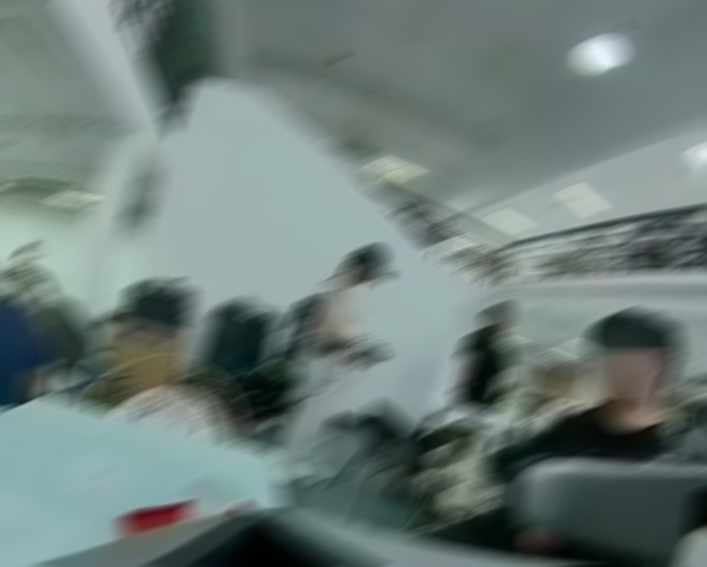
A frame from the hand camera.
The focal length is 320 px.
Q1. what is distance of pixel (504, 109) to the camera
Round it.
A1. Its depth is about 5.5 m.

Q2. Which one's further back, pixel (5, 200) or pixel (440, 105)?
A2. Pixel (440, 105).

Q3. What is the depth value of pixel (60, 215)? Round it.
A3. About 3.7 m.

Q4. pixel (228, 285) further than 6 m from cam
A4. no

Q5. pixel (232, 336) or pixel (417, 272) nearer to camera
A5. Pixel (232, 336) is the nearer one.

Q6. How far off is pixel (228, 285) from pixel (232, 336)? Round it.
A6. Roughly 0.7 m.

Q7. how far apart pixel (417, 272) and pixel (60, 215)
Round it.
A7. Just about 5.3 m.

